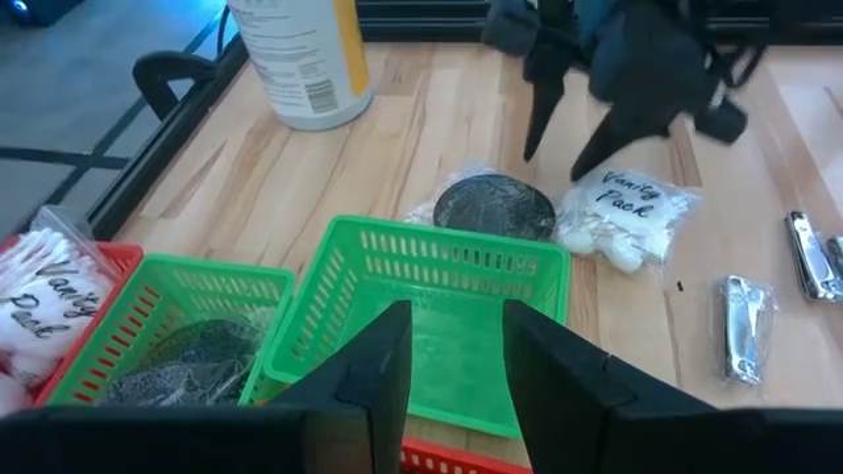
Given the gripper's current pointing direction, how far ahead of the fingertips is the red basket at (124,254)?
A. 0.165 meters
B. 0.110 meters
A.

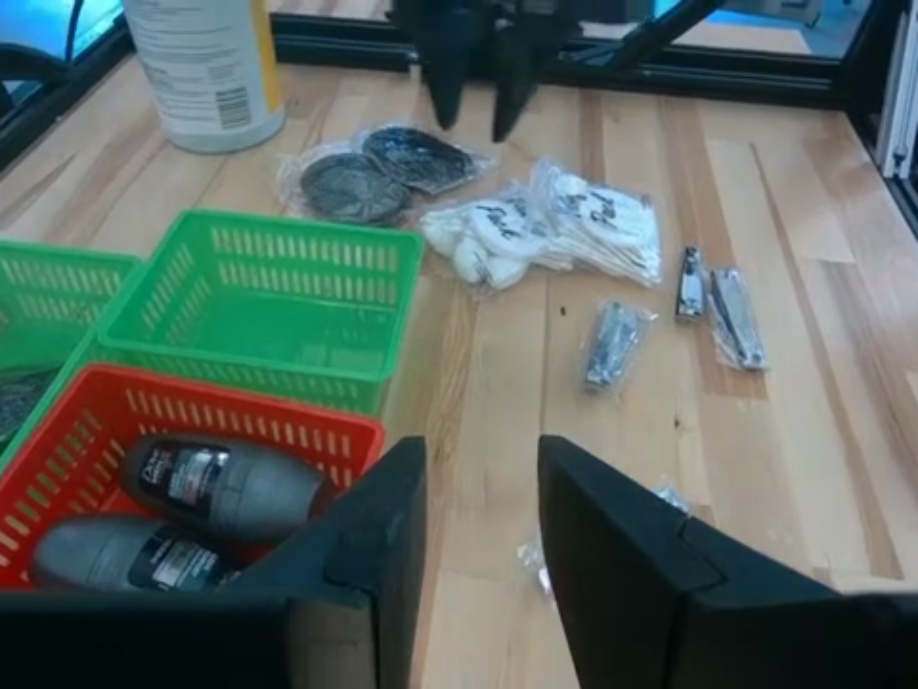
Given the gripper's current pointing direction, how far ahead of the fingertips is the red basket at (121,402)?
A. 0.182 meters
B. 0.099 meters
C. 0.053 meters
A.

